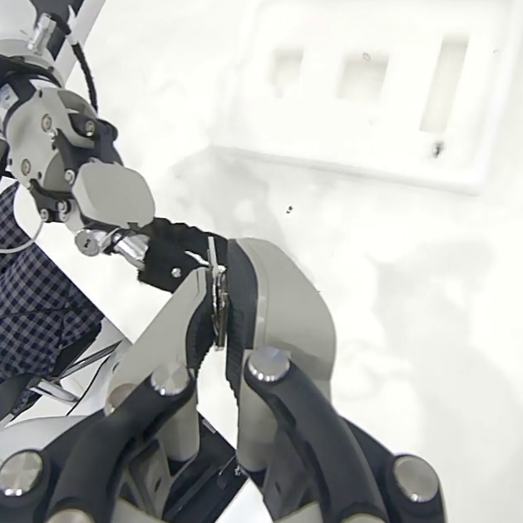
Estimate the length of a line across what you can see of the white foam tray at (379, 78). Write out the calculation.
Actual size: about 31.2 cm
Edges: (240, 41), (509, 87)
Size in pixels = sqrt((509 - 240)^2 + (87 - 41)^2) = 273 px
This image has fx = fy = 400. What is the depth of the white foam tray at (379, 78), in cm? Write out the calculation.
Distance = focal length * actual size / size in pixels = 400 * 31.2 / 273 = 45.7 cm
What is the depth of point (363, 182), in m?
0.455
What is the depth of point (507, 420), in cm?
38.6
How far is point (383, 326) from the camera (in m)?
0.442
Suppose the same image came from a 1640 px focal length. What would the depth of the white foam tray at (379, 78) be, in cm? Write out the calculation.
Distance = focal length * actual size / size in pixels = 1640 * 31.2 / 273 = 187.4 cm
